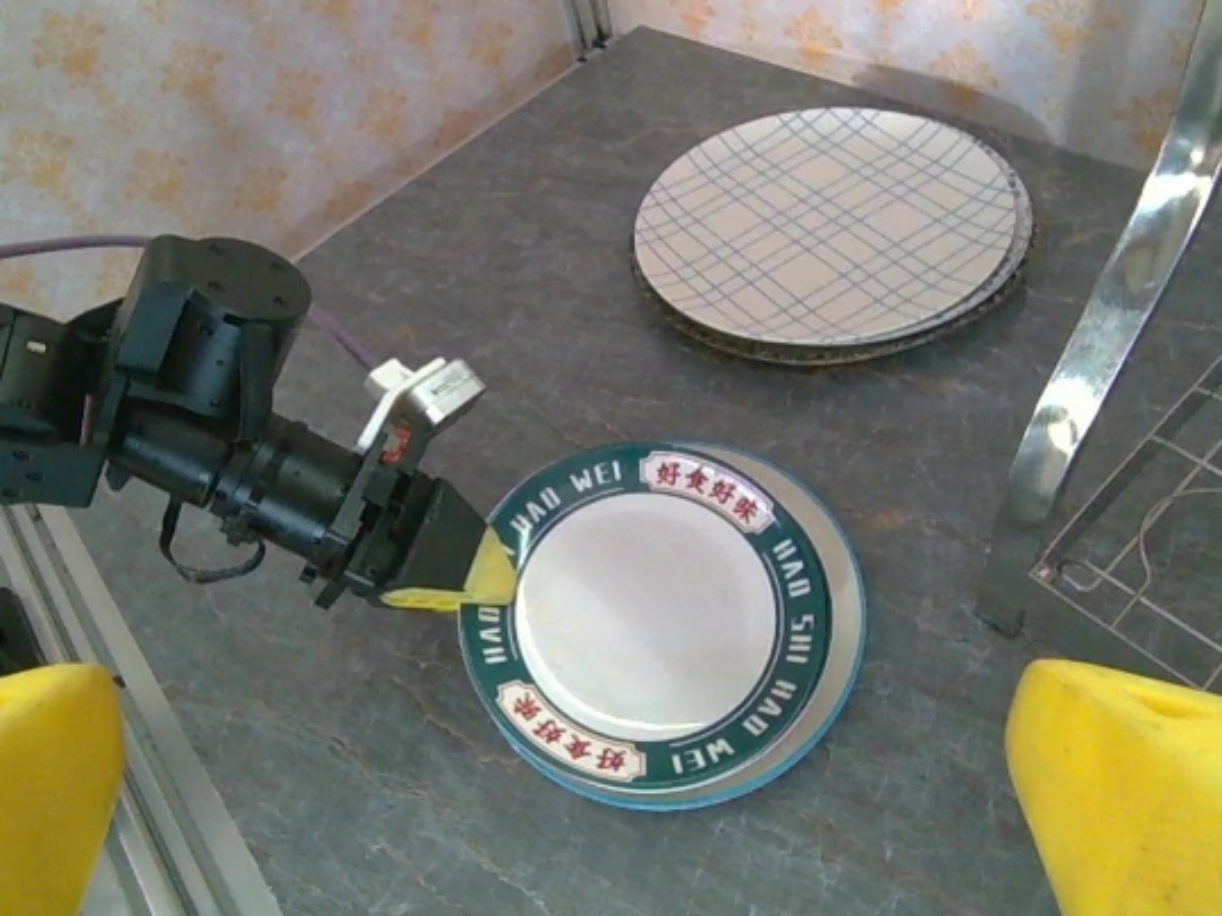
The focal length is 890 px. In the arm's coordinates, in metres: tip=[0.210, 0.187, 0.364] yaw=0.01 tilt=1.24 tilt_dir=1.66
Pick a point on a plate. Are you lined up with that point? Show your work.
Plate: at (672, 656)
Spot straight below the gripper: below the picture
Offset right in the picture ≈ -0.022 m
Offset up in the picture ≈ 0.169 m
Picture right, in the arm's axes = (cos(yaw), sin(yaw)) = (cos(0.01), sin(0.01)) = (1.000, 0.010)
Picture up, in the arm's axes = (-sin(yaw), cos(yaw)) = (-0.010, 1.000)
Move = offset right * picture right + offset up * picture up = -0.022 * (1.000, 0.010) + 0.169 * (-0.010, 1.000) = (-0.024, 0.169) m
Goal = tip + move = (0.210, 0.187) + (-0.024, 0.169) = (0.186, 0.356) m
Distance to move = sqrt((-0.024)^2 + 0.169^2) = 0.171 m
Lined up (within 0.02 m)? 0.171 >= 0.02, so no
